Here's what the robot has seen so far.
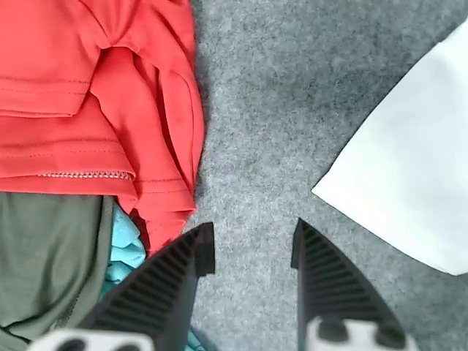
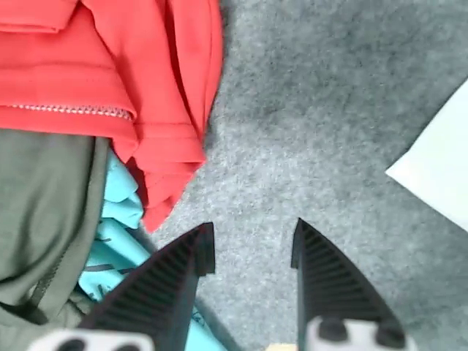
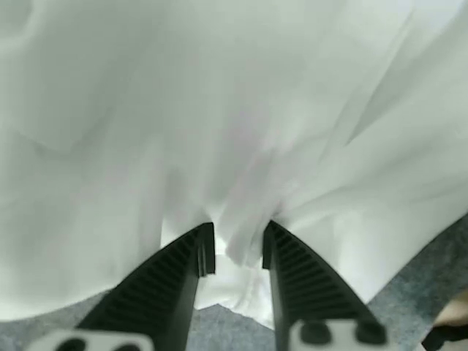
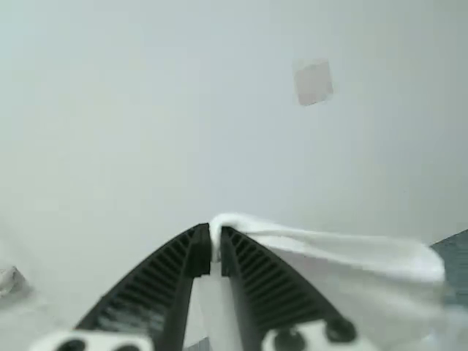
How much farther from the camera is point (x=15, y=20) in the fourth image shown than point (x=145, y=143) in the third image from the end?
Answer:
0.276 metres.
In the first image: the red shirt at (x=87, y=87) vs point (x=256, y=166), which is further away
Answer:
Point (x=256, y=166).
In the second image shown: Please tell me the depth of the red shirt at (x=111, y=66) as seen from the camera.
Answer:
0.142 metres.
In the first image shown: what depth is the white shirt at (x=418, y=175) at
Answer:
0.200 metres.
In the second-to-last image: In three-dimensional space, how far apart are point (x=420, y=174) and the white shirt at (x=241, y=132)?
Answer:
0.086 metres.
